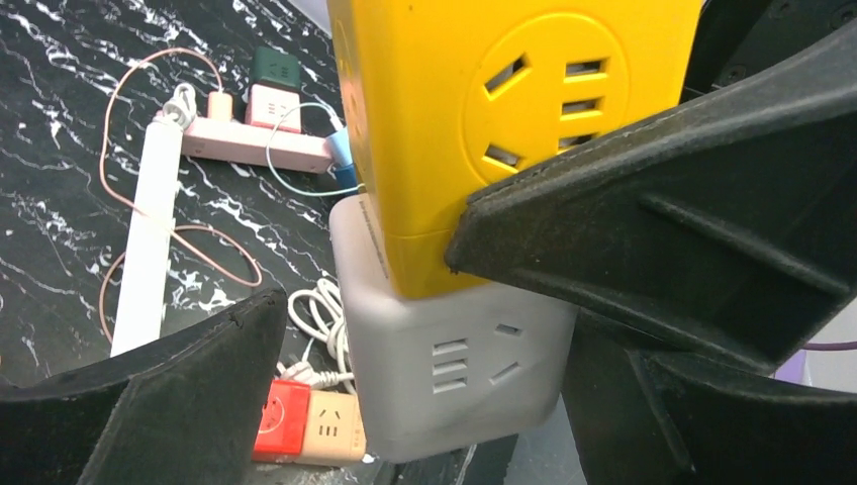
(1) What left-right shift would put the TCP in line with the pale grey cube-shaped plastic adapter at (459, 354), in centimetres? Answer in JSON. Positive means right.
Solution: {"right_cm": 1}
